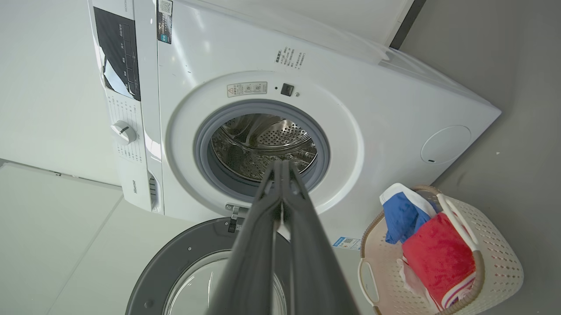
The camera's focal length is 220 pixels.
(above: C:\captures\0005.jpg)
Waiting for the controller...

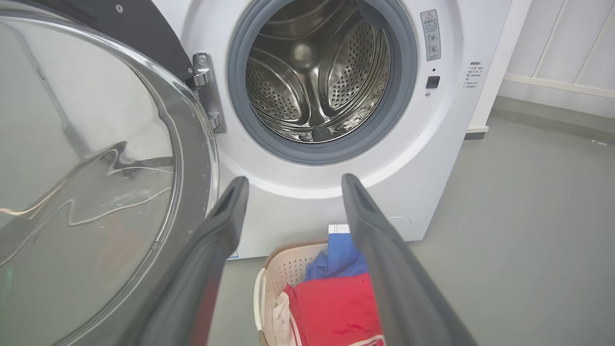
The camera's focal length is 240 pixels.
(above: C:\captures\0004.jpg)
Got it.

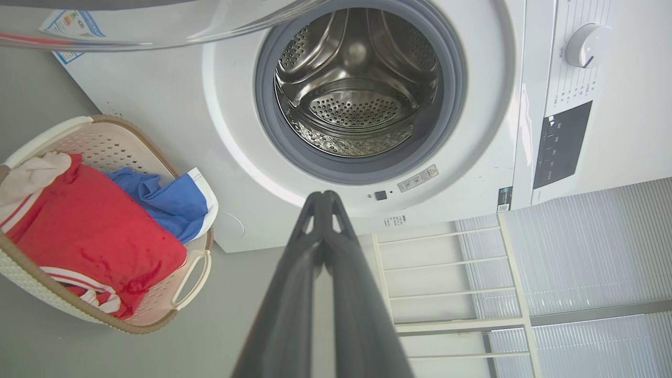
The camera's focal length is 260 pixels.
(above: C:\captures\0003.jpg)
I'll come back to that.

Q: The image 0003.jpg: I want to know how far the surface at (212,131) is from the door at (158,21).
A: 182 millimeters
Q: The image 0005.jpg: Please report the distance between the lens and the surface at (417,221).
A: 476 millimeters
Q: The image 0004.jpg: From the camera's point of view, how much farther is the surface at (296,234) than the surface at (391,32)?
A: 220 millimeters
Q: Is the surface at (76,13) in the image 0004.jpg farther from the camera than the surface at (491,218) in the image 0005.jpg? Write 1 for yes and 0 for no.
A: 0
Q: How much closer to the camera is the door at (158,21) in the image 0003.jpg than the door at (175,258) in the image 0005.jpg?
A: 191 millimeters
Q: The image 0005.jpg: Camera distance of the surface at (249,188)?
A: 680 millimeters
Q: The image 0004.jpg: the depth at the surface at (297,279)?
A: 580 millimeters
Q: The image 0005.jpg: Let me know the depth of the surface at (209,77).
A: 398 millimeters
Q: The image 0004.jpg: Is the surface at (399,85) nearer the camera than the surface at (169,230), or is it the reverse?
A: The surface at (169,230)
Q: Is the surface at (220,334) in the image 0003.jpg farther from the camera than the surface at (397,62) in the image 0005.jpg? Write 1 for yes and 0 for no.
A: 1
